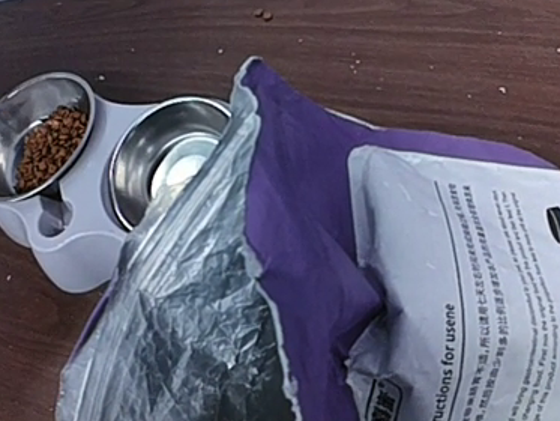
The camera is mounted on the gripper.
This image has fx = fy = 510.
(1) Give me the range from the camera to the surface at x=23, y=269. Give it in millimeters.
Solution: 424 mm
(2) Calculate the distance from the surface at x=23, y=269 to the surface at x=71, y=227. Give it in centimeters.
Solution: 10.1 cm
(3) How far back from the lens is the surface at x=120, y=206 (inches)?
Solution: 15.1 in
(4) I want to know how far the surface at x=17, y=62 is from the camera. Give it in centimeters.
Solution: 59.0 cm
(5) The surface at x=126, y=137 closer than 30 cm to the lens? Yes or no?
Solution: no
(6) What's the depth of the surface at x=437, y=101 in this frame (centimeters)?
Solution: 42.2 cm
